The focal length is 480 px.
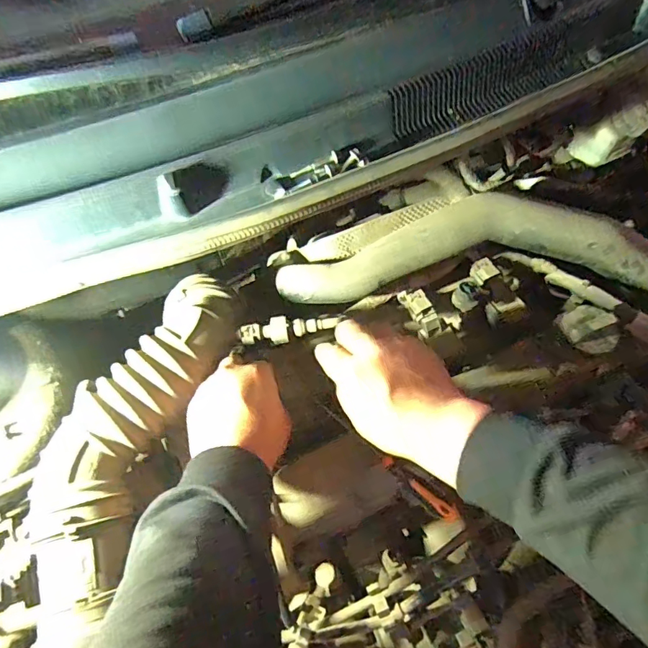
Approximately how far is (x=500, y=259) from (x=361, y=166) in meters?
0.26

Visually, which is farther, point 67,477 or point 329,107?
point 329,107

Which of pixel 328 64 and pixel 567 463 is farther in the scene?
pixel 328 64

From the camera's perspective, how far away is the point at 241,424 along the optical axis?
0.43 metres

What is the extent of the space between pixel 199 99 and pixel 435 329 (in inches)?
14.37

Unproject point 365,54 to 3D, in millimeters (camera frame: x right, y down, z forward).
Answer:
(43, -280, 494)

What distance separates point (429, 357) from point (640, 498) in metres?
0.20

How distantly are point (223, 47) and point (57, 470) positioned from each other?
43.4 cm

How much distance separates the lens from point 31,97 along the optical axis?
44.5 centimetres

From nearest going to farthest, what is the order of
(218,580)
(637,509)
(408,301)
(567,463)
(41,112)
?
(637,509) → (567,463) → (218,580) → (41,112) → (408,301)

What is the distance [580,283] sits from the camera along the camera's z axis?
0.57 m

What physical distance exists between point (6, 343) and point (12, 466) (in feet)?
0.46

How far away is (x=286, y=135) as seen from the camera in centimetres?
47.2

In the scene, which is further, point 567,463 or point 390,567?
point 390,567

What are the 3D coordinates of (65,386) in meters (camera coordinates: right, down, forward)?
(-0.290, 0.070, 0.534)

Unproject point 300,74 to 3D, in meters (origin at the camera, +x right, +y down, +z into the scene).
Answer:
(-0.024, -0.253, 0.481)

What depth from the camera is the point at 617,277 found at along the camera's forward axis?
56.0cm

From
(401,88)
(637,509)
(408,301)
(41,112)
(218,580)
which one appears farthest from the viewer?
(408,301)

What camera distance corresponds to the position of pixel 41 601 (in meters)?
0.41

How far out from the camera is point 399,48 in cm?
50.2

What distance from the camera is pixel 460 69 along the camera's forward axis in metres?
0.51

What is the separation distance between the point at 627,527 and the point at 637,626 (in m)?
0.06

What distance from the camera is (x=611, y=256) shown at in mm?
544
